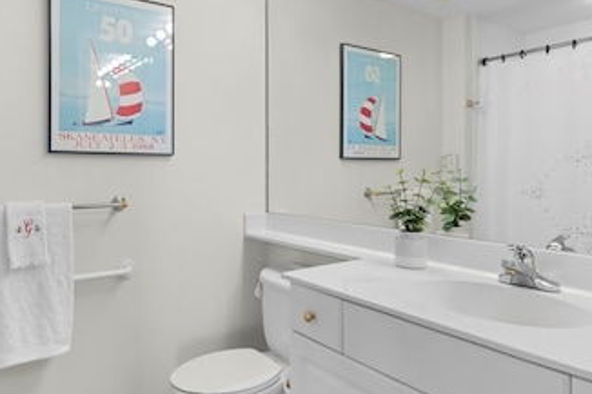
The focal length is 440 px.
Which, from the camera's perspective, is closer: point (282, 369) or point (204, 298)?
point (282, 369)

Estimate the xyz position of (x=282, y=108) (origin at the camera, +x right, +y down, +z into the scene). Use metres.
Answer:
(-0.09, -0.45, 2.16)

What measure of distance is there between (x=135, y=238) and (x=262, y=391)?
79cm

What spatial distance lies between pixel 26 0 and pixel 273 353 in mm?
1758

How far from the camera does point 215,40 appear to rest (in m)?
2.00

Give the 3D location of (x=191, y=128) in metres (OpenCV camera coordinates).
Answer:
(-0.50, -0.32, 1.95)

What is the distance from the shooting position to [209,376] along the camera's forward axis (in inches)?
64.2

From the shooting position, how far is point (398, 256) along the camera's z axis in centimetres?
153

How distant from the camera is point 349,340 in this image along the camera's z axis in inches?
46.2

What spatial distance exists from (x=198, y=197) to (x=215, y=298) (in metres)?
0.50

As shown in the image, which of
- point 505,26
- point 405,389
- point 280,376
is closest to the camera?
point 405,389

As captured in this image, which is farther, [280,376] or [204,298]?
[204,298]

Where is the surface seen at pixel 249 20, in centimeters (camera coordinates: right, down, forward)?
(-25, -89, 212)

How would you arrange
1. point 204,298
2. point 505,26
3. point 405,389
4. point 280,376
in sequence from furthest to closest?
point 204,298
point 280,376
point 505,26
point 405,389

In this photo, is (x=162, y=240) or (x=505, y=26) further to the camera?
(x=162, y=240)

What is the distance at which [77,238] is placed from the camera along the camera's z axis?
1.67 m

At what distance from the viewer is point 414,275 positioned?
1440 mm

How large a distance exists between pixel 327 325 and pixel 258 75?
1.38 meters

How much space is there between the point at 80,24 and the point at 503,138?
1588 millimetres

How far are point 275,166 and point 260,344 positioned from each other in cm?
91

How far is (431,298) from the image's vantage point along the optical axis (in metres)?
1.36

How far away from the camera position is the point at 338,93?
194 cm

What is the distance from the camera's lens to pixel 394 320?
1068 millimetres
